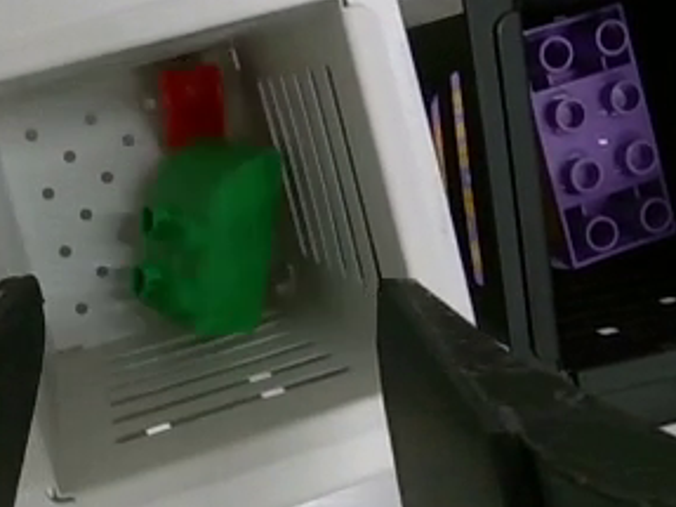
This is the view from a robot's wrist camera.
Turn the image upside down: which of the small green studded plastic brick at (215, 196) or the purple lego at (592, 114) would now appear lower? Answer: The purple lego.
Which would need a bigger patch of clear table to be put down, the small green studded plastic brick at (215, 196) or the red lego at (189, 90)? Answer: The small green studded plastic brick.
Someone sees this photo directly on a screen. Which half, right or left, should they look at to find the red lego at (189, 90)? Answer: Left.
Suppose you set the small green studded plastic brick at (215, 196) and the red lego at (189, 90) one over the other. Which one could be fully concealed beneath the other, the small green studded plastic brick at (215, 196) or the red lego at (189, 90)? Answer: The red lego.
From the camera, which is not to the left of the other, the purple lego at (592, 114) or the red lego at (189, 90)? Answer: The purple lego.
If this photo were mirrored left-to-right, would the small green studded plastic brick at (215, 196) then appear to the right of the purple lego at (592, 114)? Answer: Yes.
